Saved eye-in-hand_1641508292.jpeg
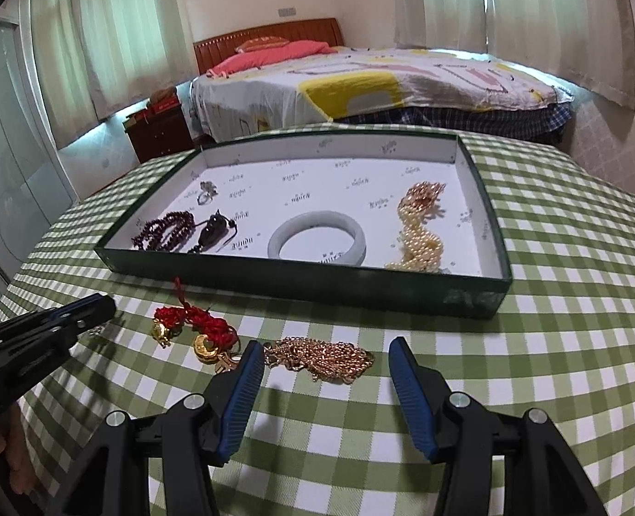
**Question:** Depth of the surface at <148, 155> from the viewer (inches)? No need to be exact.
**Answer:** Approximately 69 inches

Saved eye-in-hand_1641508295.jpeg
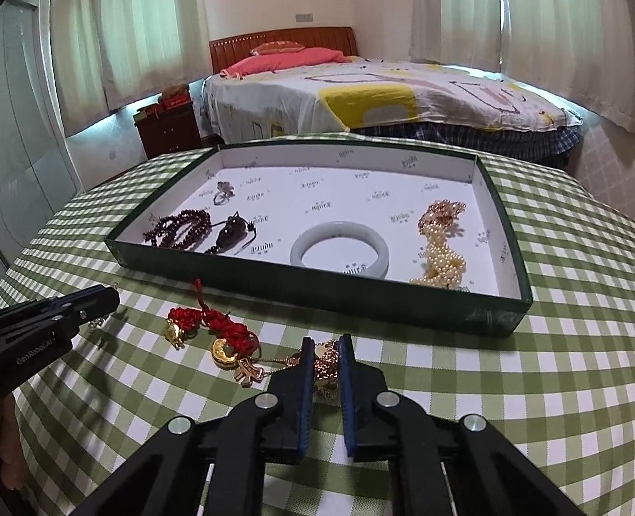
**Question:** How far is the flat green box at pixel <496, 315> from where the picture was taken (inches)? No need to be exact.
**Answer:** Approximately 5 inches

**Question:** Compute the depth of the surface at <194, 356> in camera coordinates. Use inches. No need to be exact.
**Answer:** Approximately 6 inches

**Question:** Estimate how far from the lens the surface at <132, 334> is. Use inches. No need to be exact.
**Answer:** Approximately 7 inches

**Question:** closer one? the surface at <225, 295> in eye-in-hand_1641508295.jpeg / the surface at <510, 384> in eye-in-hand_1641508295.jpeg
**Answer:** The surface at <510, 384> in eye-in-hand_1641508295.jpeg

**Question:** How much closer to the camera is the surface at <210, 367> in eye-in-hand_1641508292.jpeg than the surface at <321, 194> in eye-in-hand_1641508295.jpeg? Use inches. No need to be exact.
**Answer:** 5 inches

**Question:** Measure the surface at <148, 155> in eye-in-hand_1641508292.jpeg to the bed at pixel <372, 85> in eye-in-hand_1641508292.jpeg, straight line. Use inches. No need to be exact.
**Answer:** Approximately 76 inches

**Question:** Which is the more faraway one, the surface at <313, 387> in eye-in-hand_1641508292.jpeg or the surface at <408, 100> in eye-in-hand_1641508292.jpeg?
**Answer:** The surface at <408, 100> in eye-in-hand_1641508292.jpeg

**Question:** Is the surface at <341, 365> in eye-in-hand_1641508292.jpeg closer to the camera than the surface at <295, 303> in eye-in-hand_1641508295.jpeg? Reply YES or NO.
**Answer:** YES

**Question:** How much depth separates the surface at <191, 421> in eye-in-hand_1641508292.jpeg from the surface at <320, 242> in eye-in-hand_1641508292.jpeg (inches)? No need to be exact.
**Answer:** Approximately 6 inches

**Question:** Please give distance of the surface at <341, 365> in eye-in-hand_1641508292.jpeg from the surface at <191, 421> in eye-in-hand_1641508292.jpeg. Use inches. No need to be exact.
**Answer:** Approximately 3 inches

